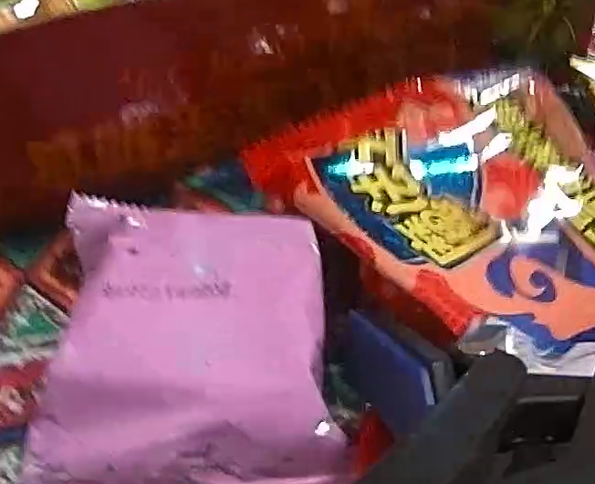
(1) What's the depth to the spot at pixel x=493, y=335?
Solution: Around 14.0 cm.
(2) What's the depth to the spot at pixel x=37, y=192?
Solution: Around 19.4 cm.
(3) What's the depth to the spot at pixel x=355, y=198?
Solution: Around 17.6 cm.
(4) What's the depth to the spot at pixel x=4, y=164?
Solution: Around 18.2 cm.
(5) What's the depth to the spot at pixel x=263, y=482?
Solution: Around 12.2 cm.
